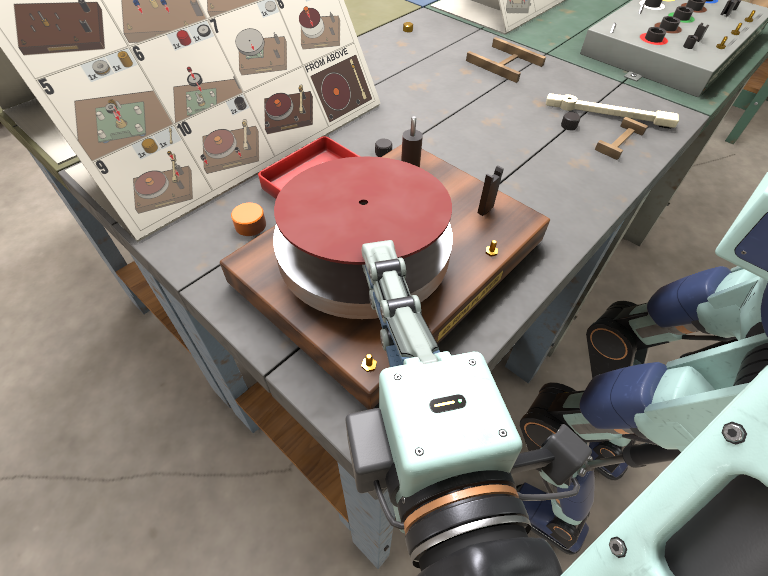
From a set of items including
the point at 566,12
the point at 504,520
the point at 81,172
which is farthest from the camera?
the point at 566,12

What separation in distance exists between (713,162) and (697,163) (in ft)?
0.25

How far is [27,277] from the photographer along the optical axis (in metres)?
1.62

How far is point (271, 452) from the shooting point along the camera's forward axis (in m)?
1.25

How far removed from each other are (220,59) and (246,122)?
7.7 centimetres

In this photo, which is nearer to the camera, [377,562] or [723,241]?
[723,241]

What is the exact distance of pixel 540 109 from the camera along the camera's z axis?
0.75 m

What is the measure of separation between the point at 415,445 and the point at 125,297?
161.5 centimetres

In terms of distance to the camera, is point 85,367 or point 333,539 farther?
point 85,367

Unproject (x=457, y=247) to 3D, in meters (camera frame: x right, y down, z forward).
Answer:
(0.079, -0.044, 0.501)

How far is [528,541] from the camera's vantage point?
0.21 m

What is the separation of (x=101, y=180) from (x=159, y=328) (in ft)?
3.58

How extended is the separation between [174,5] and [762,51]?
3.389 ft

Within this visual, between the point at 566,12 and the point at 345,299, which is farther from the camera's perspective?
the point at 566,12

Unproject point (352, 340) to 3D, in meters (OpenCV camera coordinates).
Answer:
(-0.029, 0.048, 0.426)

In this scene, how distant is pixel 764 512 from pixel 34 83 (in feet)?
2.05

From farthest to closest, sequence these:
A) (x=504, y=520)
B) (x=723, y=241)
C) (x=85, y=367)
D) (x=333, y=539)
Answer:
(x=85, y=367) > (x=333, y=539) > (x=723, y=241) > (x=504, y=520)

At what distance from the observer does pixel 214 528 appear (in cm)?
113.8

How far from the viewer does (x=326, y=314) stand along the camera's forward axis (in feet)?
1.46

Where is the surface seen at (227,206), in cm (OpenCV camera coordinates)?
(-20.0, -10.4, 59.4)

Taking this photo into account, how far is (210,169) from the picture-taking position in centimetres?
58.9

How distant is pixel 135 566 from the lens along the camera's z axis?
1086 mm

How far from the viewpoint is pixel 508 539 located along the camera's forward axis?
21.0 cm
